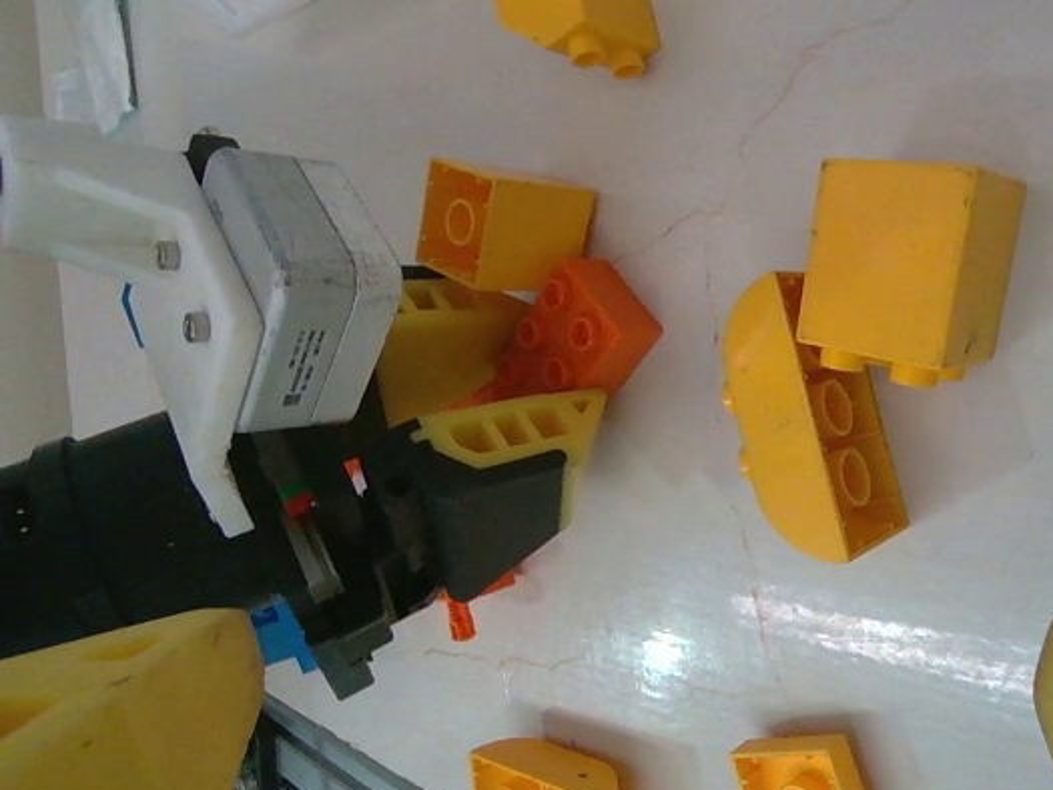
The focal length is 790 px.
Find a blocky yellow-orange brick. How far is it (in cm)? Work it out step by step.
Position in the image: (496, 229)
Opposite edges: (423, 218), (585, 247)
Span in pixels = √((585 - 423)² + (247 - 218)²) = 165 px
Physical span ≈ 4.9 cm
Distance = focal length × physical span / span in pixels = 790 × 4.9 / 165 = 23.5 cm
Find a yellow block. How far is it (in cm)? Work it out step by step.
Position in the image: (915, 239)
Opposite edges: (894, 380), (926, 162)
Span in pixels = √((926 - 894)² + (380 - 162)²) = 220 px
Physical span ≈ 4.2 cm
Distance = focal length × physical span / span in pixels = 790 × 4.2 / 220 = 15.1 cm
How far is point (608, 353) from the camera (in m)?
0.22
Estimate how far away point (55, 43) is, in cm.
59.9
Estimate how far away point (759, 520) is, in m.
0.21
